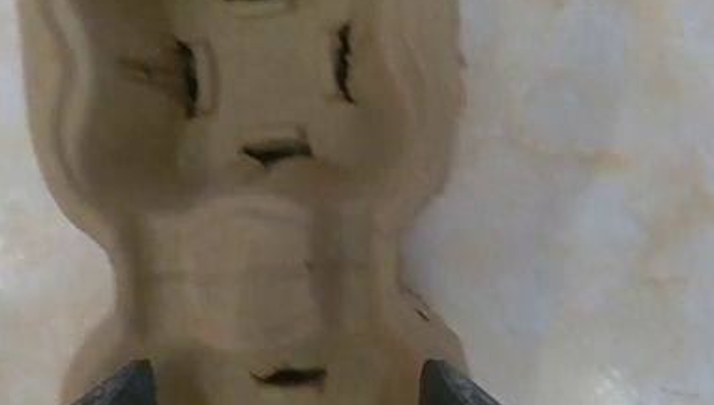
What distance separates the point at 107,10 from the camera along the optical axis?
0.211 m

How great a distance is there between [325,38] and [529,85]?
0.075 m

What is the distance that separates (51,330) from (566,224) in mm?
180

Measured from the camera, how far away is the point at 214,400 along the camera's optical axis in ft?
0.765

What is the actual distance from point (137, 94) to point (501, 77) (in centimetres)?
11.8

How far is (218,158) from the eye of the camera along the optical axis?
0.771 ft

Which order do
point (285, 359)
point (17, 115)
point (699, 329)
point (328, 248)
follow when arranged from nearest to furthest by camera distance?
point (328, 248)
point (285, 359)
point (699, 329)
point (17, 115)

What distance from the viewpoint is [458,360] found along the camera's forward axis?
19.5 cm

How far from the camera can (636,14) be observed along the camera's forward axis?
0.268m

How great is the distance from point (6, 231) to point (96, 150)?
0.098m

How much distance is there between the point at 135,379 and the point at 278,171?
3.88 inches

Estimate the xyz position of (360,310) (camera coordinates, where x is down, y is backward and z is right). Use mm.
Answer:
(26, -193, 1)

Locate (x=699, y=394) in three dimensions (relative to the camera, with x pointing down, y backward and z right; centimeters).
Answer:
(6.2, -26.1, 10.9)

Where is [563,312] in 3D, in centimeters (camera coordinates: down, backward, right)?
(3.6, -26.5, 6.6)

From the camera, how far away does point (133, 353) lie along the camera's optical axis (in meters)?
0.200

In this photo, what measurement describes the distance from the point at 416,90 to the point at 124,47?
0.081m

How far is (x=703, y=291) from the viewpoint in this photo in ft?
0.861

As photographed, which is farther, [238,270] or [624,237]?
[624,237]

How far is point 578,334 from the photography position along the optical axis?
0.868 feet

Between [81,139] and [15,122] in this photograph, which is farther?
[15,122]

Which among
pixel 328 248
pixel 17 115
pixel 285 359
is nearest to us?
pixel 328 248

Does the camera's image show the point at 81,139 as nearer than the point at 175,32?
Yes

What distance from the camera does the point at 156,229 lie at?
7.92 inches
